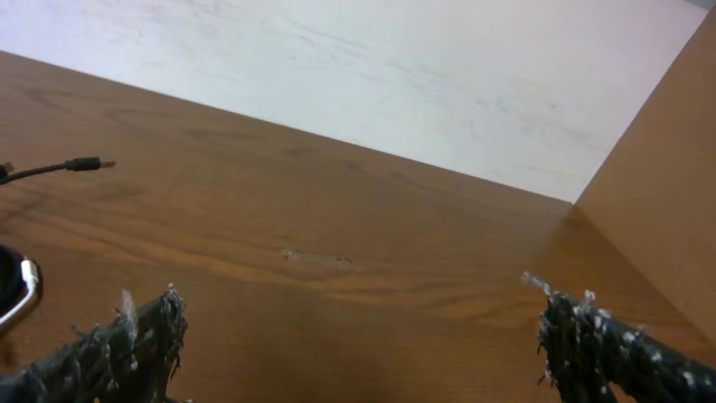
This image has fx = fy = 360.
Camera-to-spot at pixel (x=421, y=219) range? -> Approximately 48.7cm.
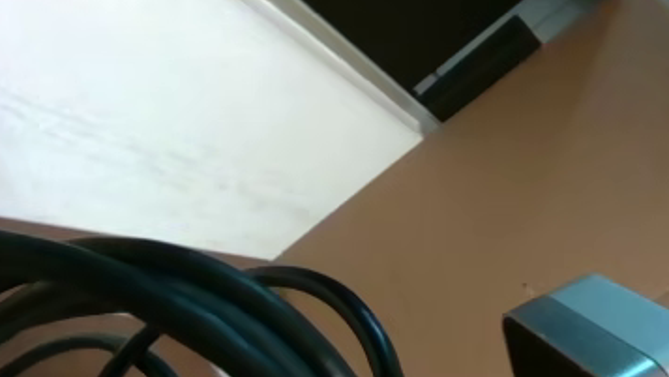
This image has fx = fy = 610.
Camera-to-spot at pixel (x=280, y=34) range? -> Approximately 66.4cm.
